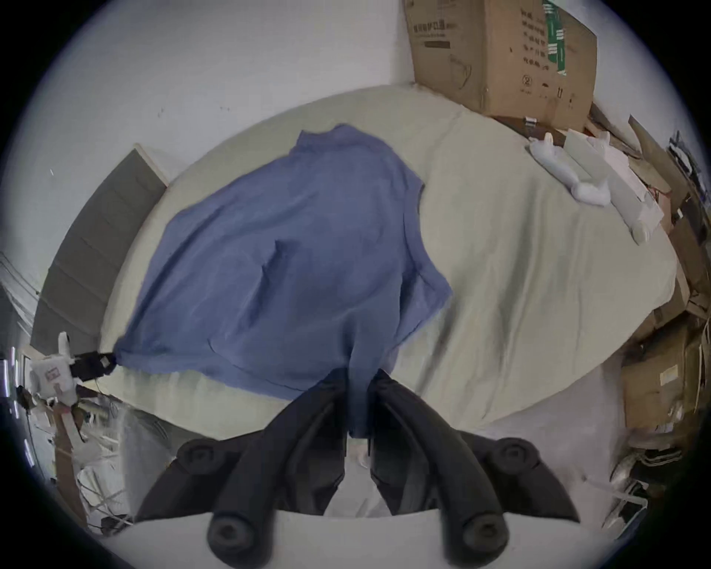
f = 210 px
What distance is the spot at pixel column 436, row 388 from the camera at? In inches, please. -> about 6.4in
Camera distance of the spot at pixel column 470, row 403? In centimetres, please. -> about 14.9cm
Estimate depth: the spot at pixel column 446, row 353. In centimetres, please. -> about 17.2cm
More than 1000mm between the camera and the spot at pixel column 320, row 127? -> no
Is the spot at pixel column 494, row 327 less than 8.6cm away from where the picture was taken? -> no
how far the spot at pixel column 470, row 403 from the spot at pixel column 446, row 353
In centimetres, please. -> about 5.3cm
